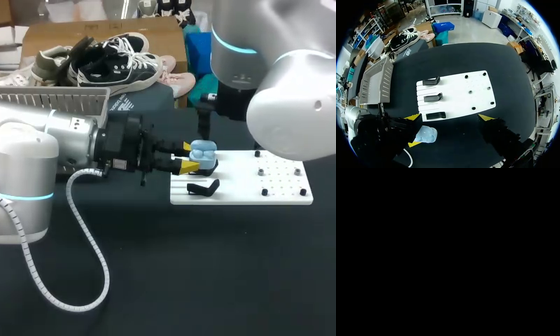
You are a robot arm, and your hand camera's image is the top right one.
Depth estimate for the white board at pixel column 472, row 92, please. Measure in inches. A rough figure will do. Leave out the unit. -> 10
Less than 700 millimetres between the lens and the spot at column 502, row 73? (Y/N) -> Y
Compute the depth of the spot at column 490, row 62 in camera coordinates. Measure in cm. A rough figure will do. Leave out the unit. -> 30
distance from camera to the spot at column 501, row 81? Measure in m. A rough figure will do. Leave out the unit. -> 0.28
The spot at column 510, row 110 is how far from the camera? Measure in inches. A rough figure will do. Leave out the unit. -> 10
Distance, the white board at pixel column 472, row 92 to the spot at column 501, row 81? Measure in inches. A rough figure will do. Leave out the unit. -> 6
